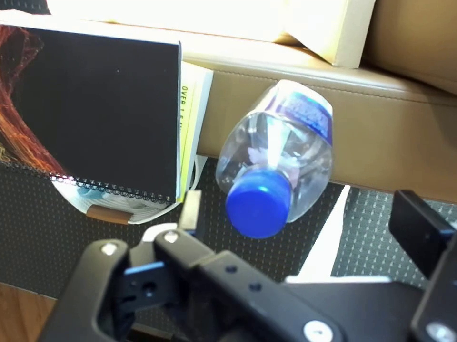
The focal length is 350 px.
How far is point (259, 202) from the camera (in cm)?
16.5
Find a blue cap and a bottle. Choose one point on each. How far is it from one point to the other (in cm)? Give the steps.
Blue cap: pixel (258, 198), depth ≈ 16.4 cm
Bottle: pixel (273, 171), depth ≈ 18.2 cm
Difference in the image plane ≈ 1.6 cm
Depth difference = 18.2 − 16.4 = 1.8 cm
Total distance = √(difference in the image plane² + depth difference²) = √(1.6² + 1.8²) = 2.4 cm
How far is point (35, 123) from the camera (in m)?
0.345
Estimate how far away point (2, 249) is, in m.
1.529
